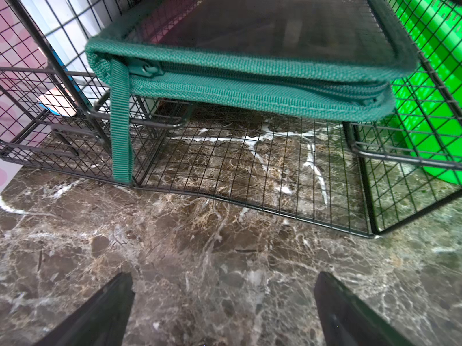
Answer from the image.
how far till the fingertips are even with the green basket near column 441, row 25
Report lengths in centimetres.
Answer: about 15.9 cm
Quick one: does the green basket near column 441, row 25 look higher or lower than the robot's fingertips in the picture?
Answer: higher
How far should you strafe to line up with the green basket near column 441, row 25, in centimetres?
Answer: right: 20.7 cm
